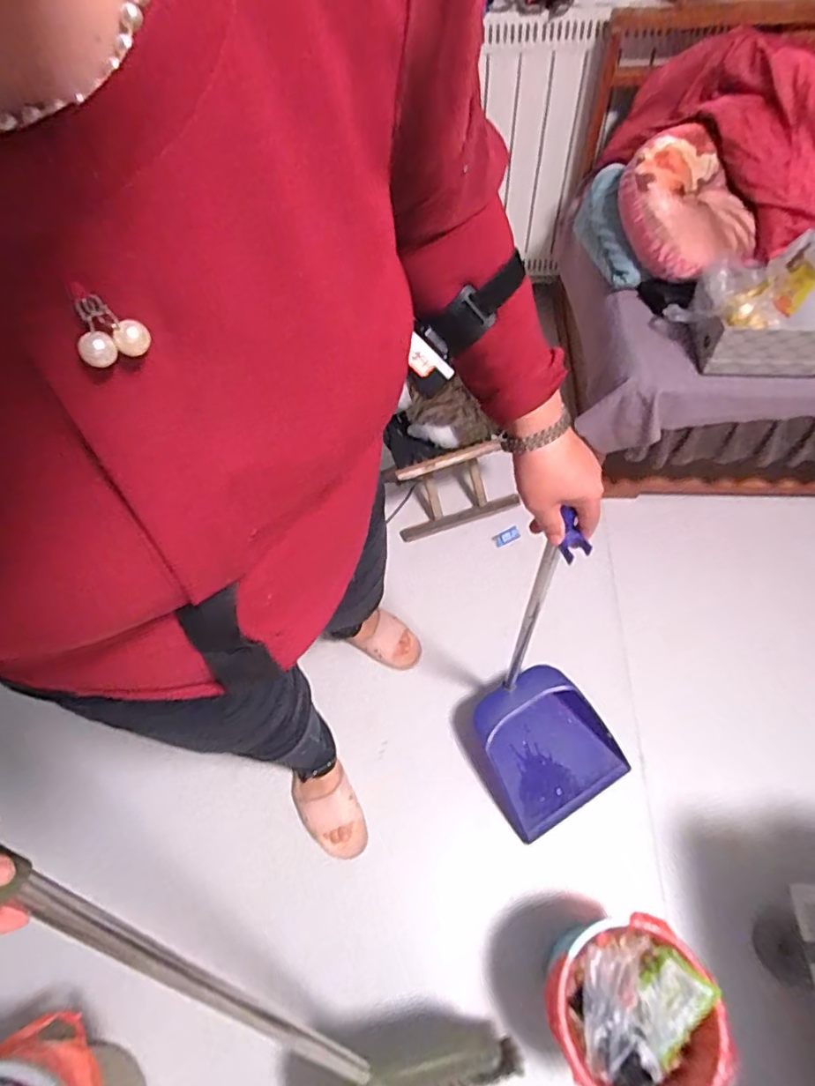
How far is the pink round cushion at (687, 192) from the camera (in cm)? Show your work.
Endpoints: (677, 126), (746, 264)
Physical size: about 32.8 cm
Size in the image = sqrt((746 - 677)^2 + (264 - 126)^2) = 154 px
Focal length: about 540 px
Depth = focal length * physical size / size in the image = 540 * 32.8 / 154 = 115.0 cm
